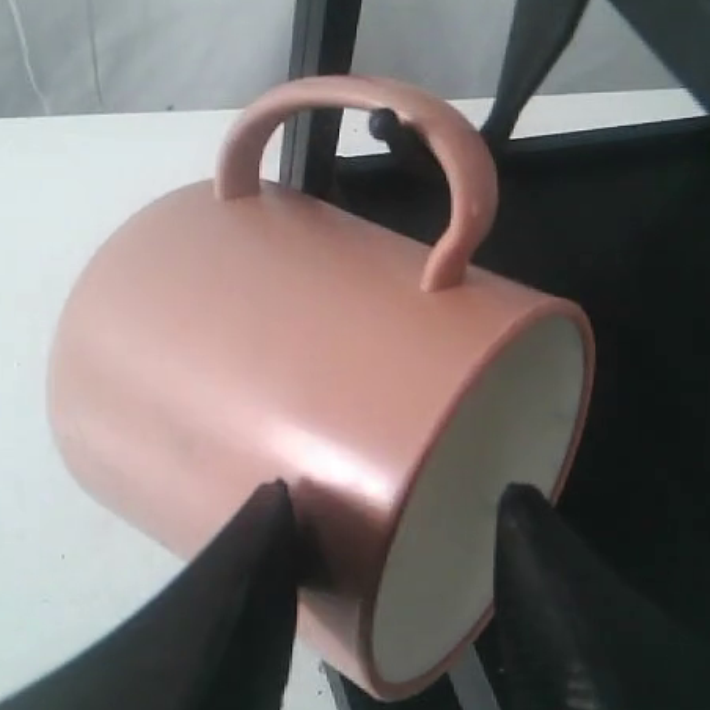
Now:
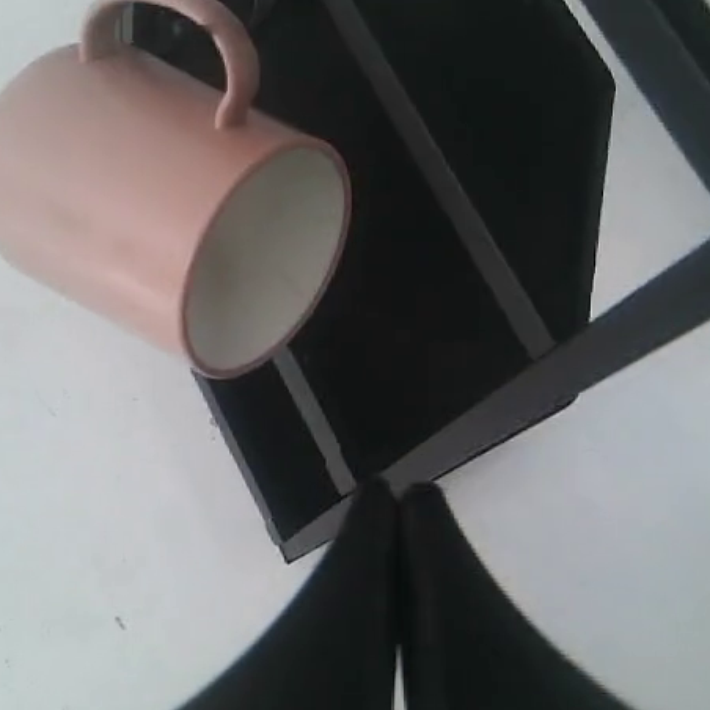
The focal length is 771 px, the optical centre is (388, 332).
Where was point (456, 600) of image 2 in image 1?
on the gripper
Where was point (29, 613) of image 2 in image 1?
out of view
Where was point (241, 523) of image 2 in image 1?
out of view
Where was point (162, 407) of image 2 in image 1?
hidden
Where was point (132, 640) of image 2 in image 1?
out of view
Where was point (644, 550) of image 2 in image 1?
out of view
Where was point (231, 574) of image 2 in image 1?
out of view
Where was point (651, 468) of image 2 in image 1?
out of view
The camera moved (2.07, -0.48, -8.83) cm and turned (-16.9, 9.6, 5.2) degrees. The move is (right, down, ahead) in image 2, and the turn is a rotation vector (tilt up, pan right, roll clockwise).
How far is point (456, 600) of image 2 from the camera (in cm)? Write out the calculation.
Match in image 1: it moves with the camera, so can't triangulate
Depth ≈ 8.3 cm
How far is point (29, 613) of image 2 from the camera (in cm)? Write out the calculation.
Match in image 1: out of view, so can't triangulate
Depth ≈ 39.0 cm
